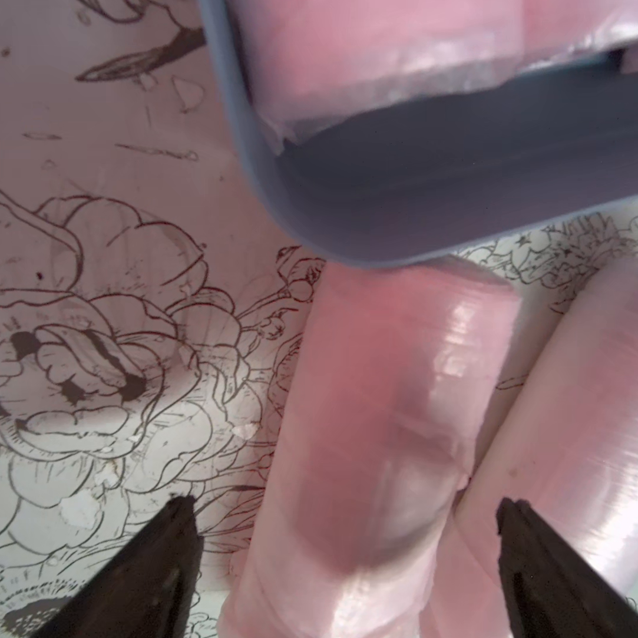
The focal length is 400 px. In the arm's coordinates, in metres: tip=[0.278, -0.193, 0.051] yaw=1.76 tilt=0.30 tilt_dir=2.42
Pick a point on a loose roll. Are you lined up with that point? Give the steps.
Loose roll: pixel (374, 416)
Where the gripper would land: (352, 522)
Error right in the picture ≈ 0.003 m
Error up in the picture ≈ 0.029 m
Picture right, in the arm's axes = (cos(yaw), sin(yaw)) = (cos(1.76), sin(1.76)) = (-0.188, 0.982)
Picture up, in the arm's axes = (-sin(yaw), cos(yaw)) = (-0.982, -0.188)
Move = error right * picture right + error up * picture up = 0.003 * (-0.188, 0.982) + 0.029 * (-0.982, -0.188) = (-0.029, -0.003) m
New position = tip + move = (0.278, -0.193) + (-0.029, -0.003) = (0.249, -0.196) m
Length of the move = sqrt((-0.029)^2 + (-0.003)^2) = 0.029 m
Lined up (within 0.02 m)? 0.029 >= 0.02, so no
